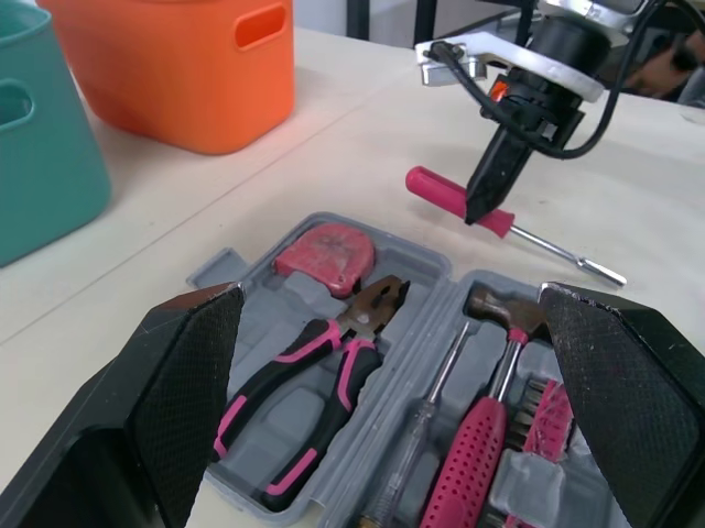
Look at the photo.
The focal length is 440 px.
<question>The spot at pixel x=563, y=61 vs the spot at pixel x=521, y=262: is the first one farther from the camera? (yes/no)</question>
<answer>no</answer>
<question>I'd like the distance from the camera to the spot at pixel x=198, y=226. [metres]</question>
<answer>roughly 0.353 m</answer>
<question>From where this photo was taken, how far away is the spot at pixel x=491, y=317? [metres]</question>
<answer>roughly 0.270 m</answer>
